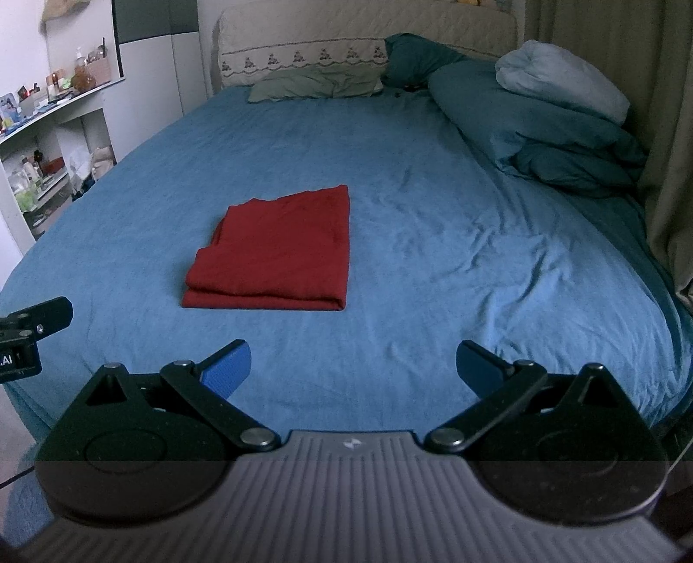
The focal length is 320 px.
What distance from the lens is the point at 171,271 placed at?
48.6 centimetres

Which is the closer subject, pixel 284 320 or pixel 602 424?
pixel 602 424

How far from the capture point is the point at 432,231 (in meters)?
0.577

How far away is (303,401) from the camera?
1.064 ft

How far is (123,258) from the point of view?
0.511 metres

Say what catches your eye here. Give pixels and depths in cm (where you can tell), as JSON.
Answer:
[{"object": "blue bed sheet", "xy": [455, 243], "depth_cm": 54.7}, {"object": "red garment", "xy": [280, 256], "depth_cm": 49.7}, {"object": "curtain", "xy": [667, 130]}]

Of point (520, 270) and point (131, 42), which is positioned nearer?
point (520, 270)

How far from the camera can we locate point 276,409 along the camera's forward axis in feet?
1.031

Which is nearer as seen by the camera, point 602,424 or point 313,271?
point 602,424

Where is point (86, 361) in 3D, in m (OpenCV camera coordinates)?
(-0.383, 0.126, 0.331)

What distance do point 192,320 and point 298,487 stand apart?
42.1 centimetres

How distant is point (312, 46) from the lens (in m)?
1.534

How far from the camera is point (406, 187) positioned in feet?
2.340

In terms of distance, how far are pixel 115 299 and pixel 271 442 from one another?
53.2cm

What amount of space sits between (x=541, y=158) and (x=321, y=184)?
0.555m

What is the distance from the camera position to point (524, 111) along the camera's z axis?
680 mm

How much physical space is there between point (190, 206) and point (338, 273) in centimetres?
43.4

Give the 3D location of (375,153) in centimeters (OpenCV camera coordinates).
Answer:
(6.3, -34.4, 87.2)
